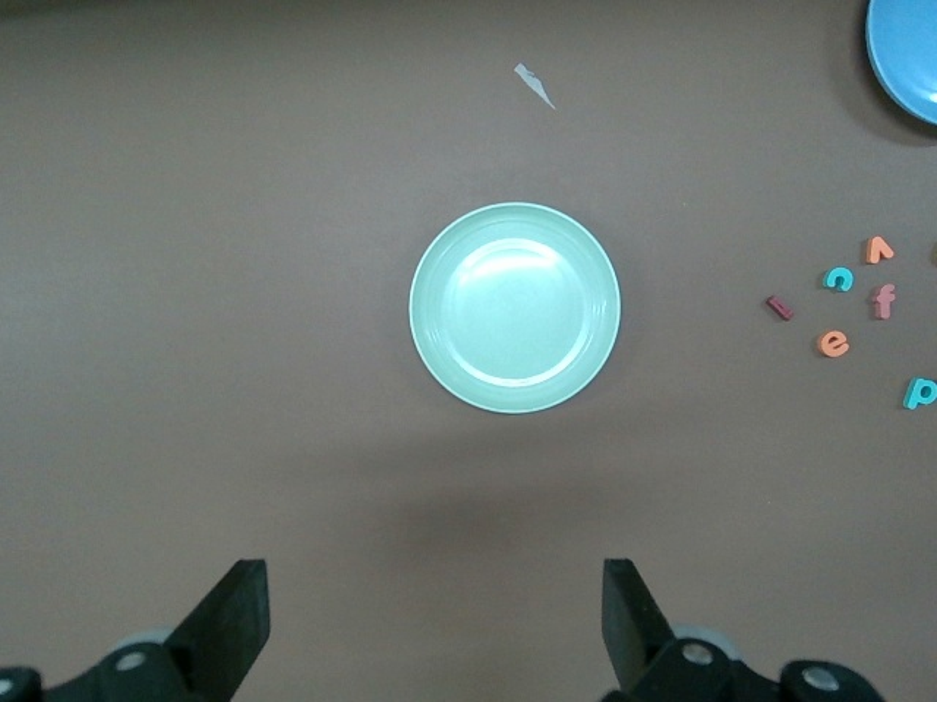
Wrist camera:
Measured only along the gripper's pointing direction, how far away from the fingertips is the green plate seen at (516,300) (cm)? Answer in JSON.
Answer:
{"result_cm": 39.3}
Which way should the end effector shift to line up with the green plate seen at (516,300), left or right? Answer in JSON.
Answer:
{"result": "right"}
